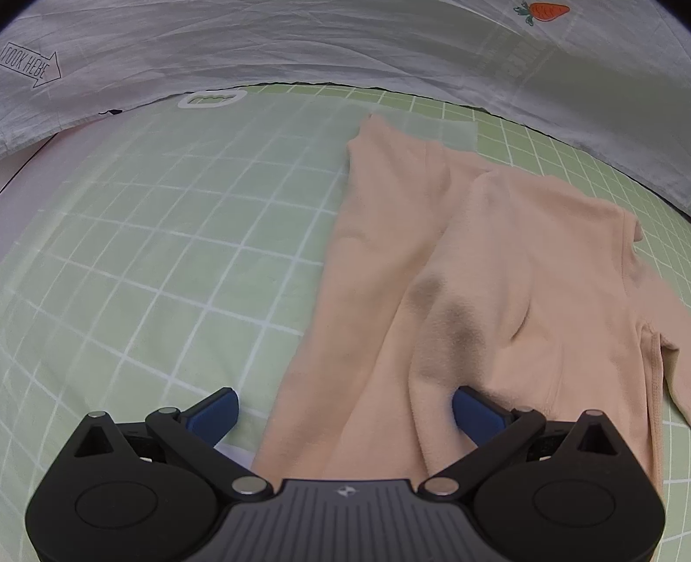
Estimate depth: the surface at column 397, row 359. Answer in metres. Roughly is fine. around 0.14 metres
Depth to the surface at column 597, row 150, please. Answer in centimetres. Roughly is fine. around 35 centimetres
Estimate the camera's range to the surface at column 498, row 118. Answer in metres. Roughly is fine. around 0.37 metres
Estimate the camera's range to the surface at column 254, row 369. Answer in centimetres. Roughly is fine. around 16 centimetres
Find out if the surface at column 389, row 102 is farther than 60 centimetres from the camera no
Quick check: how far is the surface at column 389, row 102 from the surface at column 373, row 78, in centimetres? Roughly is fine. around 6 centimetres
